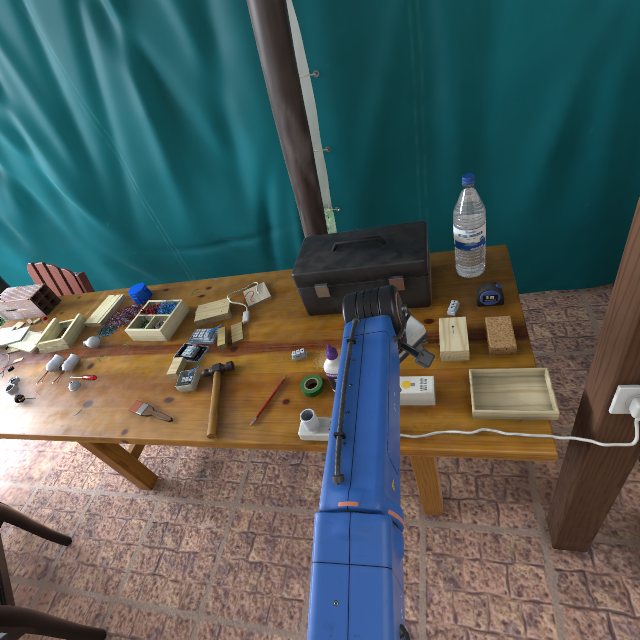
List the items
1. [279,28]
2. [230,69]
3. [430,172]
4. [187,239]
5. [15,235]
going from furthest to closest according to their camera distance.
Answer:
[15,235] > [187,239] > [430,172] > [230,69] > [279,28]

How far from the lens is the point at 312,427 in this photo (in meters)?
0.940

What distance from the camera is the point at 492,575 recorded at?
51.63 inches

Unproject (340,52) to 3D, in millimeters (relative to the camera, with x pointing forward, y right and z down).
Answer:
(1484, 77, -1005)

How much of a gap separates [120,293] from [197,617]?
4.379 ft

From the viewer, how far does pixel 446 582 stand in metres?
1.332

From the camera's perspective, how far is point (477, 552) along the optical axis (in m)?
1.368

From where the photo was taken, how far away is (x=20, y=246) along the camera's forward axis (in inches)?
101.17

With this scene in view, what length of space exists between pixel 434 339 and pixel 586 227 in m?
1.228

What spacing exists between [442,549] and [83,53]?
241.3 cm

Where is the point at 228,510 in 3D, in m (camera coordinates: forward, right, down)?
(1.726, -0.400, 0.832)

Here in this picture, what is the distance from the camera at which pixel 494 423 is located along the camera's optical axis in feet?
2.878

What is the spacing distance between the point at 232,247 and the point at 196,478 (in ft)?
4.080

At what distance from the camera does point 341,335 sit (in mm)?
1204

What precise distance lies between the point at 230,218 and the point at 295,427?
1436mm

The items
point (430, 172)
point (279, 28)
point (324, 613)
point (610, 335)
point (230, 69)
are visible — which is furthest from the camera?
point (430, 172)

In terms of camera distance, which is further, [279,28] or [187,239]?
[187,239]

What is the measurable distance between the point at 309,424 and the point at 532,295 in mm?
1713

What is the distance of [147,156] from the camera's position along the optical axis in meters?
1.938

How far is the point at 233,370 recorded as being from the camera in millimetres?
1224

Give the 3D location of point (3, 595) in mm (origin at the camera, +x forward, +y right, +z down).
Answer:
(1293, -1035, 901)

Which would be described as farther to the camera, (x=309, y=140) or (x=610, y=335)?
(x=309, y=140)

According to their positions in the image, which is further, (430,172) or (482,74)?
(430,172)
